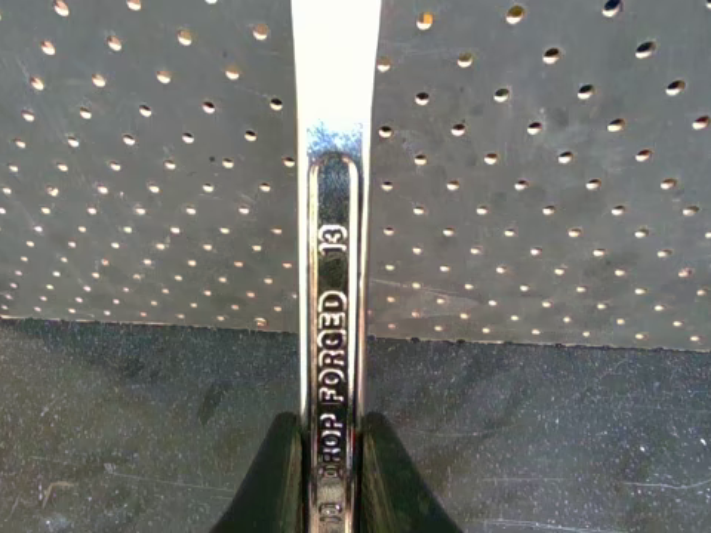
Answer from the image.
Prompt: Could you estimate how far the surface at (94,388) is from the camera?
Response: About 11.2 inches from the camera.

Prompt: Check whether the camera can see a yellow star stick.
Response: Nope

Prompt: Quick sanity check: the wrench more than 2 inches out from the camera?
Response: Yep

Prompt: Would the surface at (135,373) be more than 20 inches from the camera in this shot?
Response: Nope

